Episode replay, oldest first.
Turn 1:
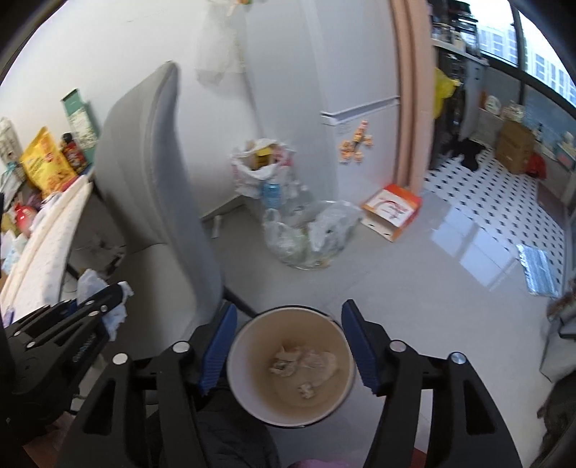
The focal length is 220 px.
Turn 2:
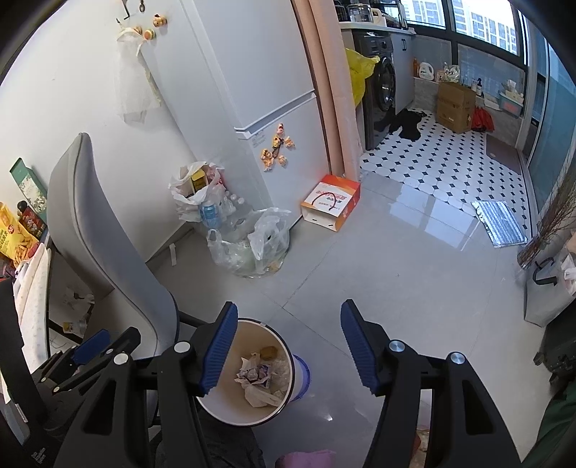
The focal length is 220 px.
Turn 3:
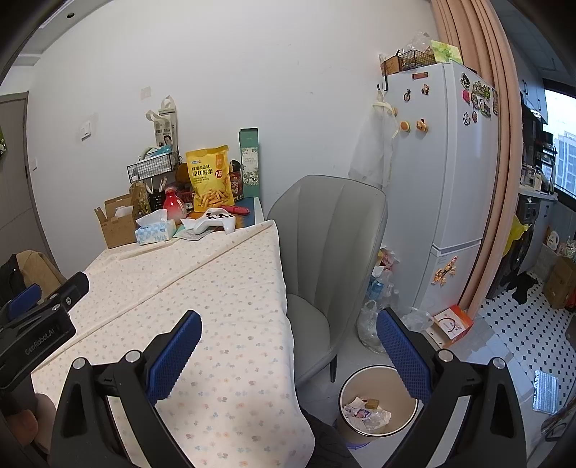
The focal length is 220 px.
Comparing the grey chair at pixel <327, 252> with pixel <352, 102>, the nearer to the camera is the grey chair at pixel <327, 252>.
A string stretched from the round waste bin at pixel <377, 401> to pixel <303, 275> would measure 59 cm.
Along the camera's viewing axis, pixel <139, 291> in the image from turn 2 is 39 cm out.
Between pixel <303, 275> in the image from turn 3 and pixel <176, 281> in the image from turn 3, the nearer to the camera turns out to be pixel <176, 281> in the image from turn 3.
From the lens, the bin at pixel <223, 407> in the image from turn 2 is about 40 cm away.
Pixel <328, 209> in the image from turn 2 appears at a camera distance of 100 cm.
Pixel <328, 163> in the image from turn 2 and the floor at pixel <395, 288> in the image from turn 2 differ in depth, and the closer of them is the floor at pixel <395, 288> in the image from turn 2.
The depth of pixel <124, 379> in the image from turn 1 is 5 cm.
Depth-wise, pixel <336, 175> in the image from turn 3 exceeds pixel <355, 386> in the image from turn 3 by 59 cm.
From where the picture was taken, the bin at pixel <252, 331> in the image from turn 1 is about 43 cm away.
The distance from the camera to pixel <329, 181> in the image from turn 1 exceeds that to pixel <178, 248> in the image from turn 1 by 50 cm.
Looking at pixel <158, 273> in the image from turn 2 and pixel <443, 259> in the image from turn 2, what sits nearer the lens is pixel <443, 259> in the image from turn 2.
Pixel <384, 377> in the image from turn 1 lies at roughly 7 cm from the camera.
